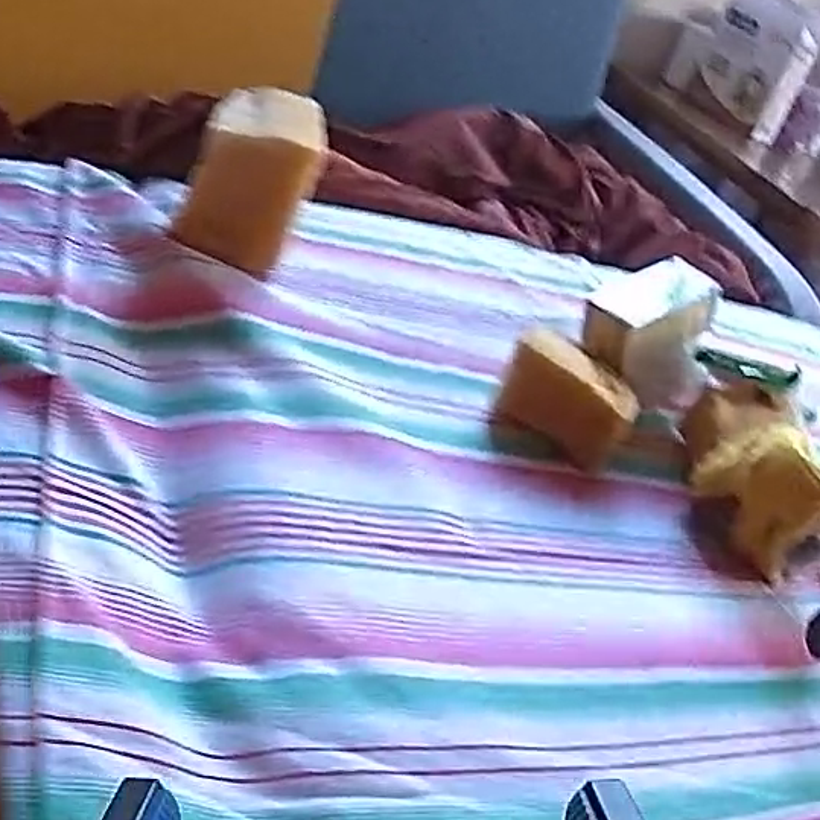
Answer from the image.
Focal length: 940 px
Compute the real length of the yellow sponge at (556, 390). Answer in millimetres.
Around 60 mm long.
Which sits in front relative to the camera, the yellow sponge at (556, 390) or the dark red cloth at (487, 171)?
Pretty sure it's the yellow sponge.
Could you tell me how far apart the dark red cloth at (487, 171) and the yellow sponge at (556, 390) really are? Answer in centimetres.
Best guess: 38.1 cm.
